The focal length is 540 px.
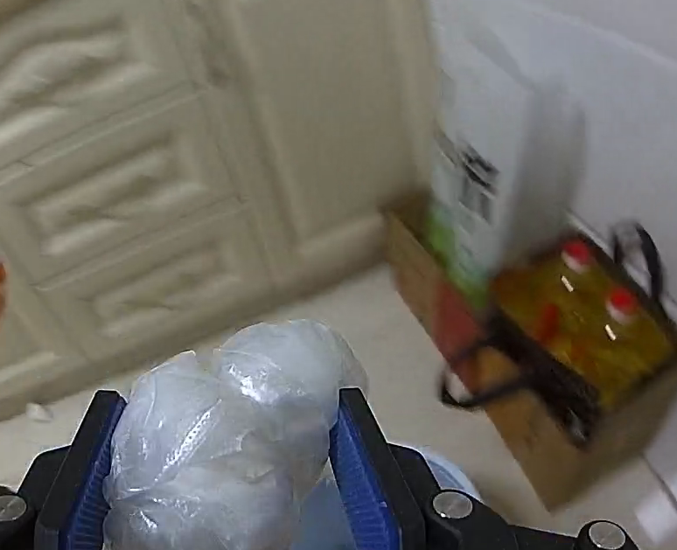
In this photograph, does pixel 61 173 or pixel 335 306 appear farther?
pixel 335 306

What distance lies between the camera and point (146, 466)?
9.7 cm

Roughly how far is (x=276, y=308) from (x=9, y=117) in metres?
0.630

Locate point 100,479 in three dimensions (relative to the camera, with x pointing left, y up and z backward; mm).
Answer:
(43, -39, -88)

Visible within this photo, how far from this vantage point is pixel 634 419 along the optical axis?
58.2 centimetres

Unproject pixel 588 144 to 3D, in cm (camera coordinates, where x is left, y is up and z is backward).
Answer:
(-32.3, 15.8, -61.9)

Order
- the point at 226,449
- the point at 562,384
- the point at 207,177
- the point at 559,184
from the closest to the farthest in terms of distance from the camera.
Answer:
the point at 226,449 → the point at 562,384 → the point at 559,184 → the point at 207,177

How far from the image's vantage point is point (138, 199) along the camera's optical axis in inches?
31.81

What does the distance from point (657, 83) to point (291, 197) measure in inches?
24.70

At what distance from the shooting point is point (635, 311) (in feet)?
1.976

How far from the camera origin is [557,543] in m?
0.080

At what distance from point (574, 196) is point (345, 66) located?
40.1 centimetres

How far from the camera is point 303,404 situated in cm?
11.6

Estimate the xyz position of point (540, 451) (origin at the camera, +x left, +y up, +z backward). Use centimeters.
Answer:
(-28.9, -24.0, -68.9)

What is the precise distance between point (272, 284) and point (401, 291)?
9.93 inches

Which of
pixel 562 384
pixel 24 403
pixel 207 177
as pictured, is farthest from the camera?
pixel 24 403

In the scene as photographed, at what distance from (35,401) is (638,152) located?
1.135 meters

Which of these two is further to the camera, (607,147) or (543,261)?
(543,261)

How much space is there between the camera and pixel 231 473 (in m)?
0.100

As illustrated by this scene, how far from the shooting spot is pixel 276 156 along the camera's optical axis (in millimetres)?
863

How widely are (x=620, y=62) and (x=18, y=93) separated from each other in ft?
2.505

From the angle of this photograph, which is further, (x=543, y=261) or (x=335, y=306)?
(x=335, y=306)

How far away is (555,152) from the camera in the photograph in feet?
2.020
